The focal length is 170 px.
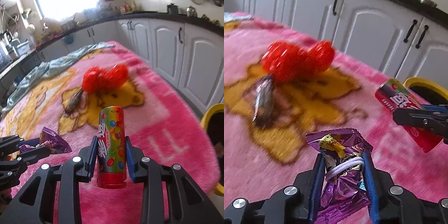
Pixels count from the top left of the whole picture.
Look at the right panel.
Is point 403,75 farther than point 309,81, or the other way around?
point 403,75

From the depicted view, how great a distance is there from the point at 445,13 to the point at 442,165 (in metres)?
1.211

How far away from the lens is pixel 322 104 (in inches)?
9.19

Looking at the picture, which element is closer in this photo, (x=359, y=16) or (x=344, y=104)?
(x=344, y=104)

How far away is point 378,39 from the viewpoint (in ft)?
2.535

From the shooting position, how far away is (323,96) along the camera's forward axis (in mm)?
247

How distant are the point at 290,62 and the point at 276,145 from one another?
0.383ft

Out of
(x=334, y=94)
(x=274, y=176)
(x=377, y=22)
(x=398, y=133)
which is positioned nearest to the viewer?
(x=274, y=176)

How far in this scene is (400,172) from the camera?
18.1cm

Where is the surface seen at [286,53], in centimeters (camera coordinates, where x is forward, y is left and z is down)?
(22.2, 7.0, -8.2)

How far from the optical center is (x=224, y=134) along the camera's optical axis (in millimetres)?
161

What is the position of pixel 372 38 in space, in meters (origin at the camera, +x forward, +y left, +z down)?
(0.786, -0.181, -0.371)

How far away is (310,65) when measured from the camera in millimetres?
248

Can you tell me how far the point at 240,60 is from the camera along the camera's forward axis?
0.875 ft

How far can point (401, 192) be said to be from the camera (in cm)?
7.0

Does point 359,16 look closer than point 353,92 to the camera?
No

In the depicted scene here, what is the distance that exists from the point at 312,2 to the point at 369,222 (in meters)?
1.000

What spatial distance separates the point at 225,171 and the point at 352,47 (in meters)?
0.860

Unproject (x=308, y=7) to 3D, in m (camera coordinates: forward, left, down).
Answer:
(0.840, 0.161, -0.601)

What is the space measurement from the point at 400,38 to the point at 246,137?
0.778 metres

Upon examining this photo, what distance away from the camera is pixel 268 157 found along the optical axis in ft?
0.522

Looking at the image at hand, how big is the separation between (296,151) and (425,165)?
0.165 meters

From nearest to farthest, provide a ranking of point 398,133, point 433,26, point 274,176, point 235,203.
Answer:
point 235,203
point 274,176
point 398,133
point 433,26
